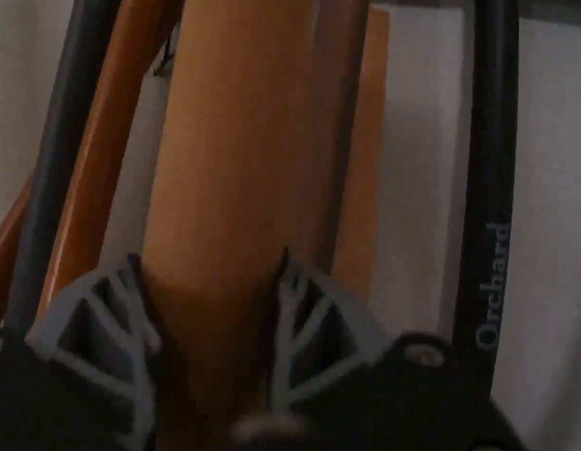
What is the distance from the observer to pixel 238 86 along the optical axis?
0.302 feet

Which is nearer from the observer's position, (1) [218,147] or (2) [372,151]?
(1) [218,147]

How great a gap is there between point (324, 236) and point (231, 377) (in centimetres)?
12.2

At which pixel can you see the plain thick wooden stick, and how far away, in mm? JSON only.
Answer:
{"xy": [236, 59], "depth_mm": 92}

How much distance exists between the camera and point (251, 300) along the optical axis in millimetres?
100

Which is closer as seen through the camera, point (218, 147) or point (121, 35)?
point (218, 147)

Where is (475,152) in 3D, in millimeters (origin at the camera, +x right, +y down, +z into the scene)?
(117, -43, 301)

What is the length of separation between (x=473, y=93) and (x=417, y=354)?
260mm

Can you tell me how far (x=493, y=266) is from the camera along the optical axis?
0.298 m

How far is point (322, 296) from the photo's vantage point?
0.105 m

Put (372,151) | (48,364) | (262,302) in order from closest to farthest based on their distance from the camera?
(48,364), (262,302), (372,151)

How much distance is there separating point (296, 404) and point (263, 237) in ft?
0.111

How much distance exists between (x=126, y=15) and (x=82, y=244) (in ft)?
0.389

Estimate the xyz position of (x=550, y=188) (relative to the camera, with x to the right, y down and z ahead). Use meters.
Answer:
(0.184, -0.023, 0.340)

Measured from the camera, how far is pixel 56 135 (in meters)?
0.236

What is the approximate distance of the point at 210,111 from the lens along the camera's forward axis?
92 millimetres

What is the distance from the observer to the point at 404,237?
339 mm

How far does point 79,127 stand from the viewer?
237 millimetres
